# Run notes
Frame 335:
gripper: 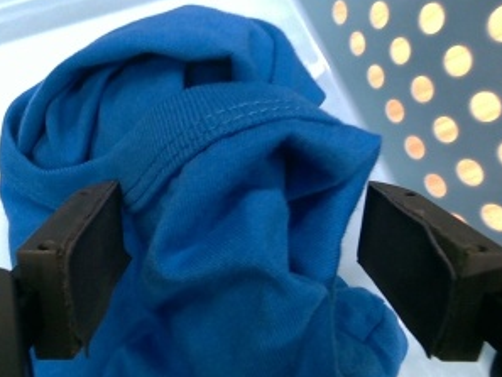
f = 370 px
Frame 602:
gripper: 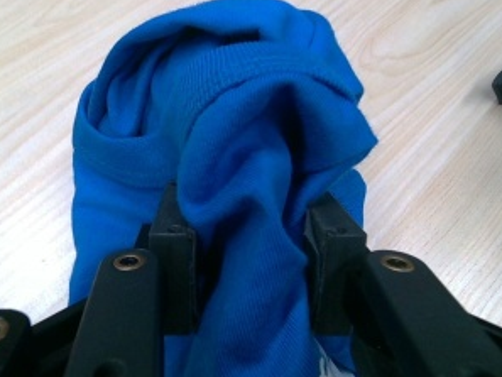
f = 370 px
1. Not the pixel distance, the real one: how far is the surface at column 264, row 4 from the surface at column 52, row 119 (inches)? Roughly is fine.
6in.
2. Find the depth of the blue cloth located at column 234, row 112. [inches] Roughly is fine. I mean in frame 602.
3in.
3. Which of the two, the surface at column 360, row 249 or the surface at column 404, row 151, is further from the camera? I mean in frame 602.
The surface at column 404, row 151.
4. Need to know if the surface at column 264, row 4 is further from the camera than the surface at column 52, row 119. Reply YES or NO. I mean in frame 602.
NO.
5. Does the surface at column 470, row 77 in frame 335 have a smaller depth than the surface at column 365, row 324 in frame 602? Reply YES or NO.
NO.
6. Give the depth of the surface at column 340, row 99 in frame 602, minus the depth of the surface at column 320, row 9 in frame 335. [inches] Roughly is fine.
-3in.
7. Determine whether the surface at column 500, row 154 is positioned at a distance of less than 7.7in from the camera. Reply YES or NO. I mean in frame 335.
YES.
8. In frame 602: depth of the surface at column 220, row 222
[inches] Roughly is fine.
3in.
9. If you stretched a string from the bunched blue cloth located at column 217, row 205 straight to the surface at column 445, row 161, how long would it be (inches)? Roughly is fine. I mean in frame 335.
4in.
